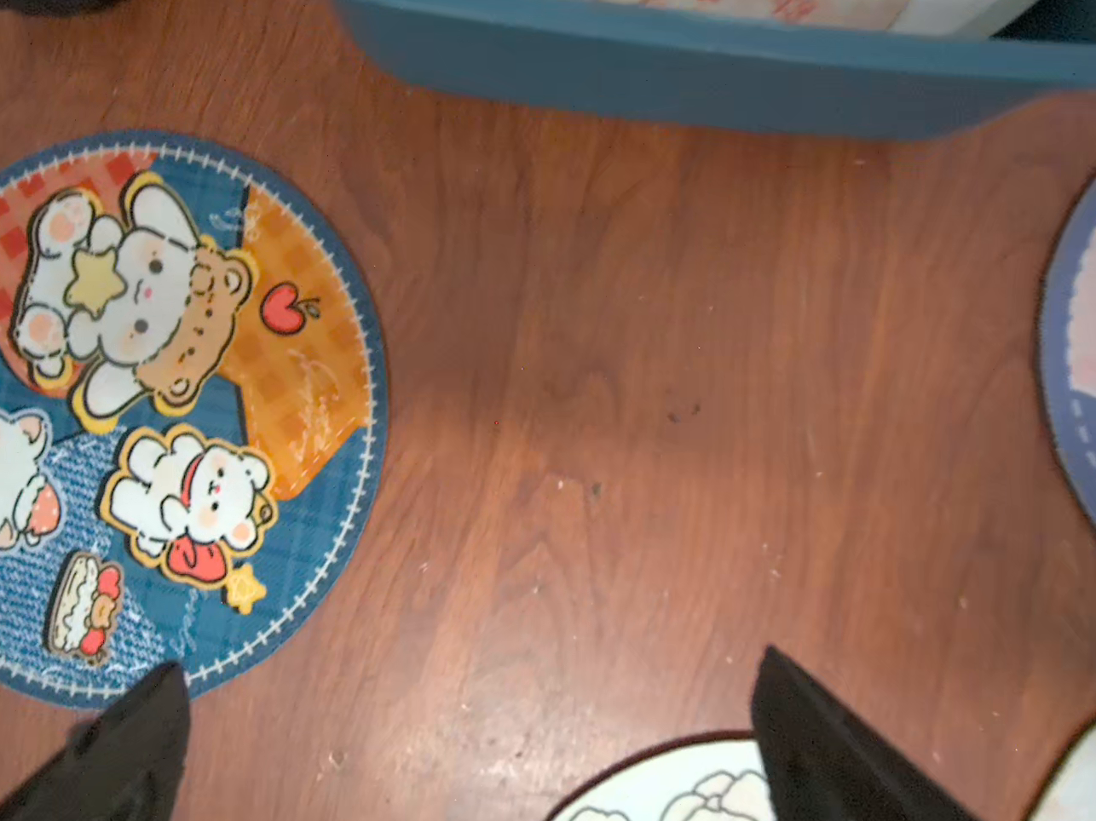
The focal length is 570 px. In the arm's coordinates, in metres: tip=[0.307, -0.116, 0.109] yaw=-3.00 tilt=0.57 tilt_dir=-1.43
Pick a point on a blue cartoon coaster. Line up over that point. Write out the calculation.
Blue cartoon coaster: at (127, 393)
Where the gripper would land: (478, 539)
Error right in the image ≈ -0.121 m
Error up in the image ≈ 0.047 m
Image right, in the arm's axes = (cos(yaw), sin(yaw)) = (cos(-3.00), sin(-3.00)) = (-0.990, -0.141)
Image up, in the arm's axes = (-sin(yaw), cos(yaw)) = (0.141, -0.990)
Move = error right × image right + error up × image up = -0.121 × (-0.990, -0.141) + 0.047 × (0.141, -0.990) = (0.126, -0.029) m
Goal = tip + move = (0.307, -0.116) + (0.126, -0.029) = (0.433, -0.145) m
Length of the move = √(0.126² + (-0.029)²) = 0.129 m
Lined up already (within 0.02 m)? 0.129 ≥ 0.02, so no
